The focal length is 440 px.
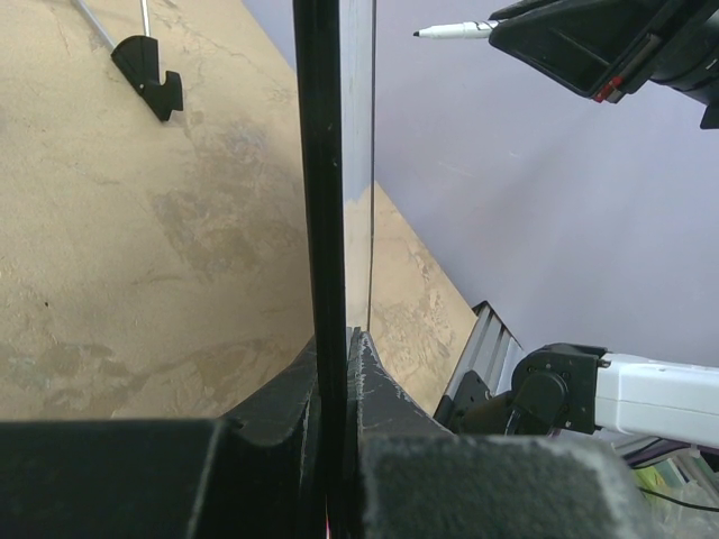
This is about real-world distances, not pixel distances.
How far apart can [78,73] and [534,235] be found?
0.562 meters

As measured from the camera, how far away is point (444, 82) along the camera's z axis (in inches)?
23.92

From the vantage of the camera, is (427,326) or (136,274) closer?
(136,274)

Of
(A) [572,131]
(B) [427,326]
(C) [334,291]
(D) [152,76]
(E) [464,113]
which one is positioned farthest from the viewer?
(E) [464,113]

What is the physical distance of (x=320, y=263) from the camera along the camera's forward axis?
8.3cm

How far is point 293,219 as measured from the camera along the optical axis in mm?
441

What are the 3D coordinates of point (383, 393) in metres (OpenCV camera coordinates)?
(0.004, 0.026, 0.094)

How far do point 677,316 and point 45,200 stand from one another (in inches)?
28.12

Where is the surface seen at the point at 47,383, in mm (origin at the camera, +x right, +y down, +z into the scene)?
(-155, 54, 210)

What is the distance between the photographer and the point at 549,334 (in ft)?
2.203

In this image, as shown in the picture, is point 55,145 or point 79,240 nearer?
point 79,240

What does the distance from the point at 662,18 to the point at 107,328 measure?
37.4 cm

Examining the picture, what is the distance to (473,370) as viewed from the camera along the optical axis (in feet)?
1.713

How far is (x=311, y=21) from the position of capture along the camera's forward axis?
0.064 meters

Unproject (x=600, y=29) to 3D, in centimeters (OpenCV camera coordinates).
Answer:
(14.7, -15.3, 27.3)

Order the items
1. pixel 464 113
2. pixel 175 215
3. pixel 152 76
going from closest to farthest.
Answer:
pixel 175 215 → pixel 152 76 → pixel 464 113

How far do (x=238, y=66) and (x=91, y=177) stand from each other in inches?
12.08

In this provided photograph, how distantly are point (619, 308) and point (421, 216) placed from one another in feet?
1.033

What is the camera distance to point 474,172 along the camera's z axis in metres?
0.632

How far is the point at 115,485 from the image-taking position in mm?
36

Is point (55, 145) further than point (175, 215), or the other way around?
point (175, 215)

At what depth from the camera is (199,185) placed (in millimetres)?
367

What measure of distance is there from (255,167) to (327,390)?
0.388 metres
